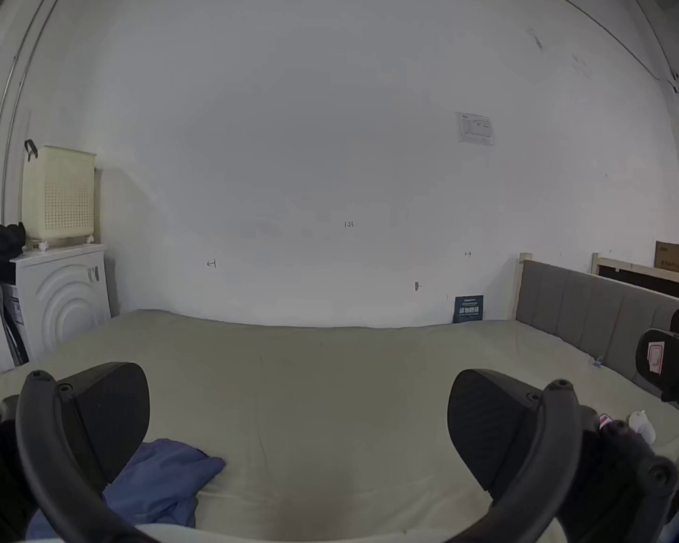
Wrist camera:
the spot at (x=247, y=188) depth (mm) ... 1104
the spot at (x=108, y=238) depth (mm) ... 1078
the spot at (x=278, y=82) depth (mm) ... 1016
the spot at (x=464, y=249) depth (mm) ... 1244
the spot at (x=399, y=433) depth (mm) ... 546
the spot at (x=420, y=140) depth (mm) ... 1131
